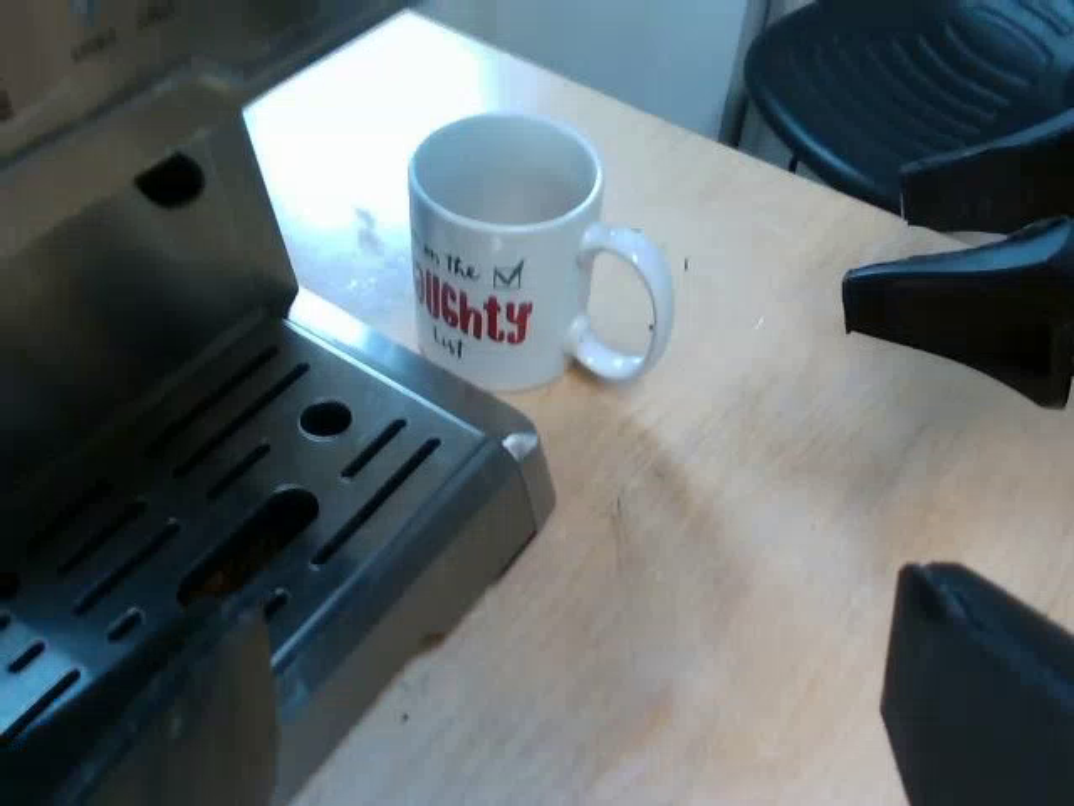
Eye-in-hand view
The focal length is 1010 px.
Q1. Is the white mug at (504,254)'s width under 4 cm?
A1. nope

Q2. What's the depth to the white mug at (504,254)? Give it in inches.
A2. ~15.7 in

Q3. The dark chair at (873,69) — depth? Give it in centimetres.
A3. ~103.2 cm

